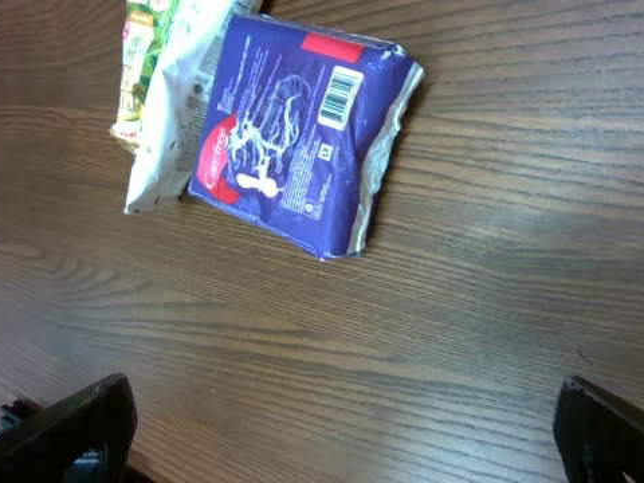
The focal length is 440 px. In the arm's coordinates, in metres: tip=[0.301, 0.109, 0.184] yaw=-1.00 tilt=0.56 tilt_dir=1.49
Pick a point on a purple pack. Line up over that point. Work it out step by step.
Purple pack: at (314, 86)
Going straight down, the gripper lands at: (484, 268)
Offset right in the image ≈ -0.089 m
Offset up in the image ≈ 0.106 m
Image right, in the arm's axes = (cos(yaw), sin(yaw)) = (cos(-1.00), sin(-1.00)) = (0.540, -0.841)
Image up, in the arm's axes = (-sin(yaw), cos(yaw)) = (0.841, 0.540)
Move = offset right × image right + offset up × image up = -0.089 × (0.540, -0.841) + 0.106 × (0.841, 0.540) = (0.041, 0.132) m
New position = tip + move = (0.301, 0.109) + (0.041, 0.132) = (0.342, 0.241) m
Length of the move = √(0.041² + 0.132²) = 0.138 m
Lined up to begin with (within 0.02 m)? 0.138 ≥ 0.02, so no
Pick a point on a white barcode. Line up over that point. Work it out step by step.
White barcode: at (344, 82)
Going straight down, the gripper lands at: (484, 268)
Offset right in the image ≈ -0.071 m
Offset up in the image ≈ 0.106 m
Image right, in the arm's axes = (cos(yaw), sin(yaw)) = (cos(-1.00), sin(-1.00)) = (0.540, -0.841)
Image up, in the arm's axes = (-sin(yaw), cos(yaw)) = (0.841, 0.540)
Move = offset right × image right + offset up × image up = -0.071 × (0.540, -0.841) + 0.106 × (0.841, 0.540) = (0.051, 0.117) m
New position = tip + move = (0.301, 0.109) + (0.051, 0.117) = (0.352, 0.226) m
Length of the move = √(0.051² + 0.117²) = 0.128 m
Lined up to begin with (within 0.02 m)? 0.128 ≥ 0.02, so no
